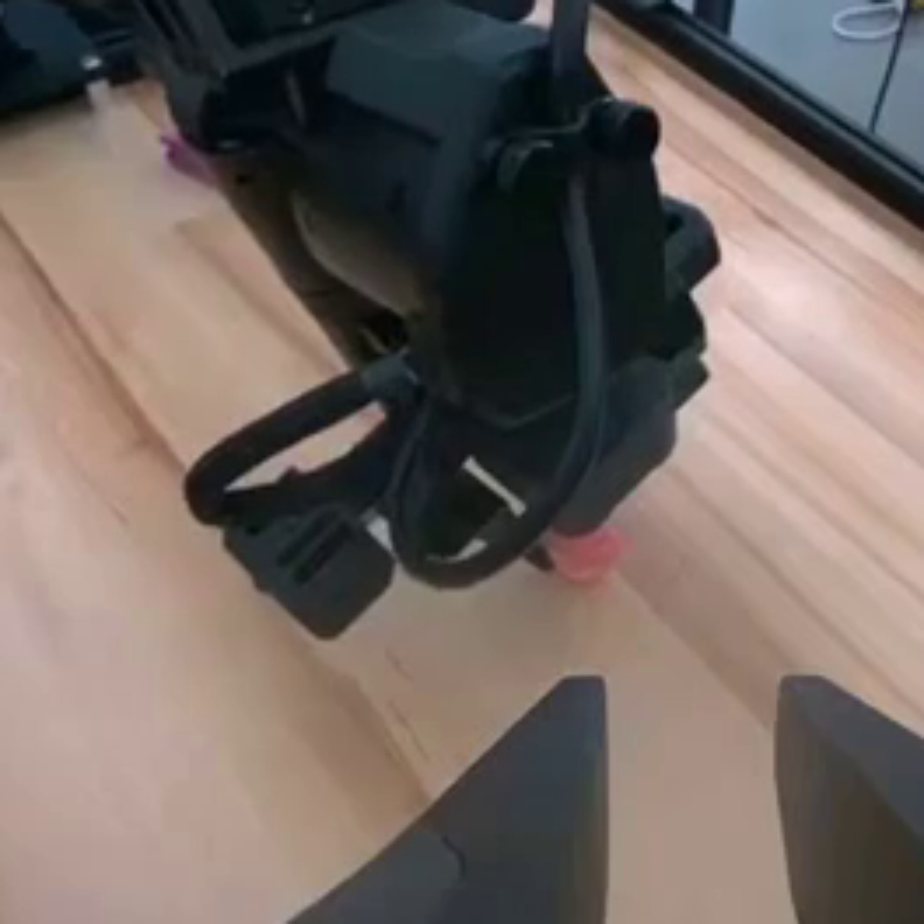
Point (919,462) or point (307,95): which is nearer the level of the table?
point (919,462)
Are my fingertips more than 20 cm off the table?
yep
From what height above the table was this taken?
35.3 cm
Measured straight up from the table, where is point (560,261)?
20.2 cm
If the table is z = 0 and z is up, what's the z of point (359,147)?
21.3 cm
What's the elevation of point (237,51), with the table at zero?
22.5 cm
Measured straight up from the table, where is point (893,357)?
0.0 cm
